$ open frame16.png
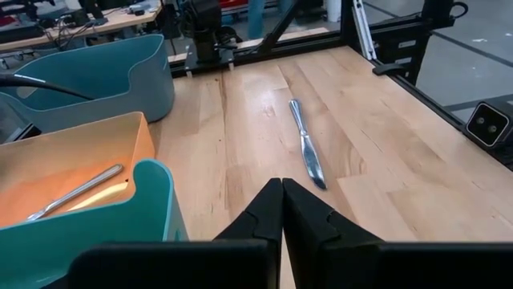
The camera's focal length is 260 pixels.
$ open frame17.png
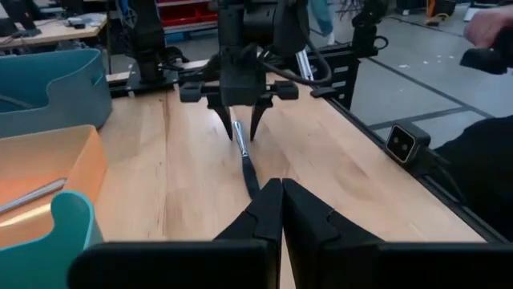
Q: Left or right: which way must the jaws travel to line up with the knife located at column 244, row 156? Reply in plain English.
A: Left!
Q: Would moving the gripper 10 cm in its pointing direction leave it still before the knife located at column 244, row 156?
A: yes
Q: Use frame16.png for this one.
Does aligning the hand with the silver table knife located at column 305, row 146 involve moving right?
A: yes
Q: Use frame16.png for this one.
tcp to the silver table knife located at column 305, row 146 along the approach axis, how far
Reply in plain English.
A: Something like 27.2 cm.
